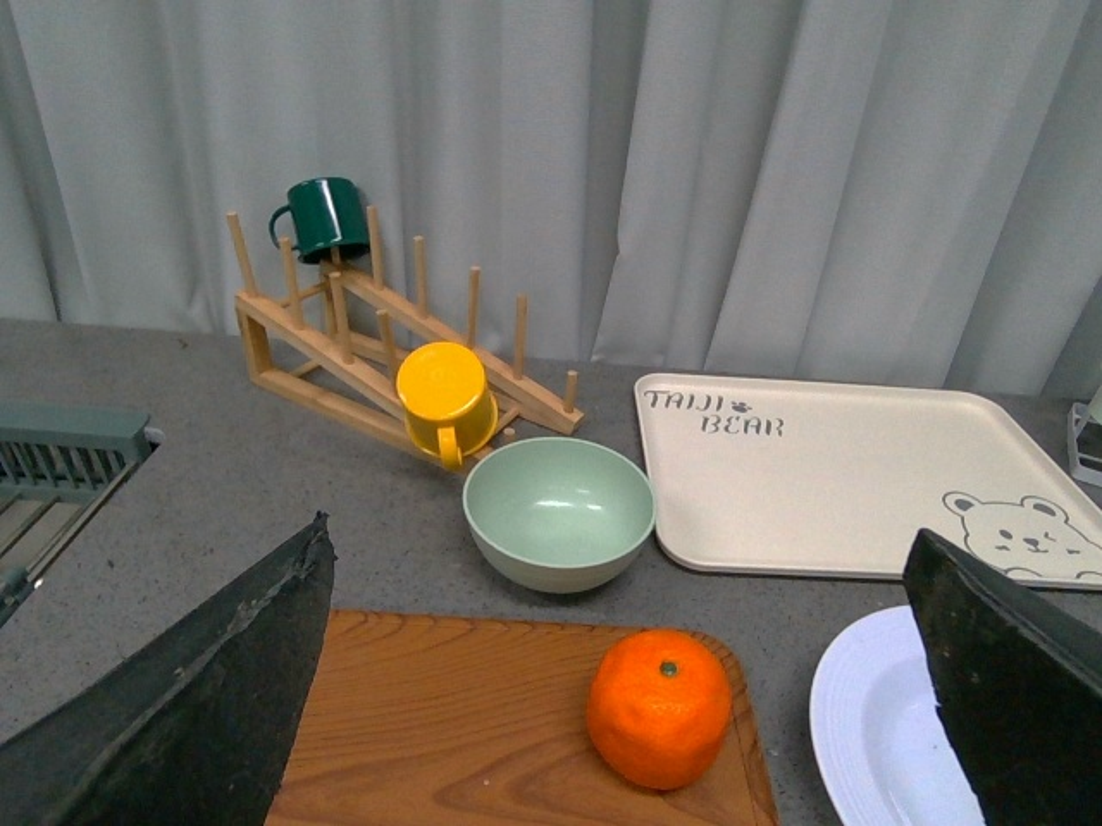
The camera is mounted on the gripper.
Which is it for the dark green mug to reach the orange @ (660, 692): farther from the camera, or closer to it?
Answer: closer
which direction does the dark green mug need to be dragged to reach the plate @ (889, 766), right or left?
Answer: right
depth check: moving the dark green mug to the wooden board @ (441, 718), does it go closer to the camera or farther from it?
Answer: closer
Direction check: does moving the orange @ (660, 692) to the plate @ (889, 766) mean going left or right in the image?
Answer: right
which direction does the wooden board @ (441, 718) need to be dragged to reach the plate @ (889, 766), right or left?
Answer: right
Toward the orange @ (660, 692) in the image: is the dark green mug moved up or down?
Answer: down
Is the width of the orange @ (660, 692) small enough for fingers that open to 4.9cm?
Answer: no
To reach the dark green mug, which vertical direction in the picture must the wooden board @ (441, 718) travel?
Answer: up
